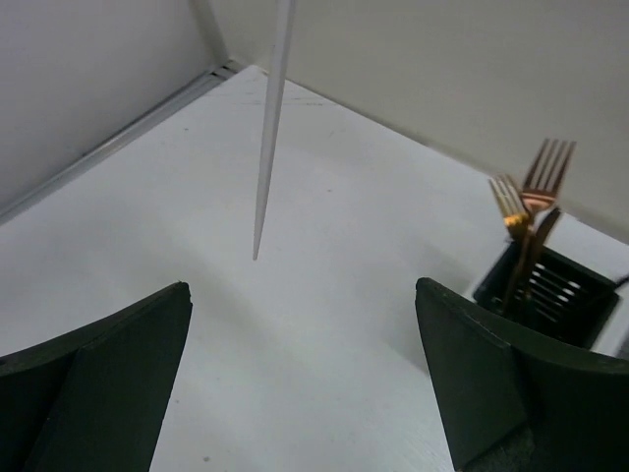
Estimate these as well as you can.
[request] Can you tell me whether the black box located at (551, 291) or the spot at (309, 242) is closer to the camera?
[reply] The black box located at (551, 291) is the nearer one.
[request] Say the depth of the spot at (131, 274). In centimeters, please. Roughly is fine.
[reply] I'd say 53 centimeters.
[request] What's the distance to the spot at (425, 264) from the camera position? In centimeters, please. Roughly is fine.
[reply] I'd estimate 47 centimeters.
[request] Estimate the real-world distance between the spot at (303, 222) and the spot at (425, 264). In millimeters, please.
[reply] Close to 172 millimeters.
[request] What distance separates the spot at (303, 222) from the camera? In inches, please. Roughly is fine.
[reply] It's roughly 21 inches from the lens.
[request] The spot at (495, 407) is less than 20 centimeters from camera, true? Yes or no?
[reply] yes
